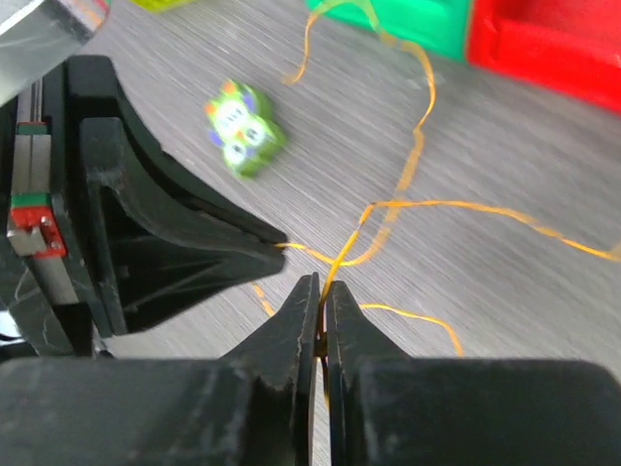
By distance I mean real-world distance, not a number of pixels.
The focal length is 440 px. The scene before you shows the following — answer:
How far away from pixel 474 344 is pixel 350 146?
158mm

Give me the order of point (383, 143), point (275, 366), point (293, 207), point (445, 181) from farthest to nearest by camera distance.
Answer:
point (293, 207) → point (383, 143) → point (445, 181) → point (275, 366)

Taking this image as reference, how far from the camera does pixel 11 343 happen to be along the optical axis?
1.403ft

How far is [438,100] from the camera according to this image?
281 millimetres

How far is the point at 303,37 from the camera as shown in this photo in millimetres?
339

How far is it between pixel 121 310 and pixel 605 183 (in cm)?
24.7

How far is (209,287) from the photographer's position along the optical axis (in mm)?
202

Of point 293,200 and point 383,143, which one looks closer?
point 383,143

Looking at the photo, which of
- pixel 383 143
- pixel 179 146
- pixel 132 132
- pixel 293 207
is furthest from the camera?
pixel 179 146

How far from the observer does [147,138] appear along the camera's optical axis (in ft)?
0.498

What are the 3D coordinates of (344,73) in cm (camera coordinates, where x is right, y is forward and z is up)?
(2.5, 31.9, 11.7)

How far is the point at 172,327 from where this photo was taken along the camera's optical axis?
0.407 meters

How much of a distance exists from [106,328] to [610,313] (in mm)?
247

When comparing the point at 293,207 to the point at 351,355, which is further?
the point at 293,207

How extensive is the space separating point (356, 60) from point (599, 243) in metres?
0.200

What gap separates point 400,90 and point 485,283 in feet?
0.461

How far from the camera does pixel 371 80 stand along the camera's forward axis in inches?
12.10

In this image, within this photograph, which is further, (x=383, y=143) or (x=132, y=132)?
(x=383, y=143)

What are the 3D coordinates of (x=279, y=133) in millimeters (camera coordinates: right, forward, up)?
(-23, 340, 77)

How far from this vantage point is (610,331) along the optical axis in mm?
226

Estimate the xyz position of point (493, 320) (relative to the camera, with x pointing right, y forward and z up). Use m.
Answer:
(0.111, 0.259, -0.053)

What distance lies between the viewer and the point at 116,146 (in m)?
0.121
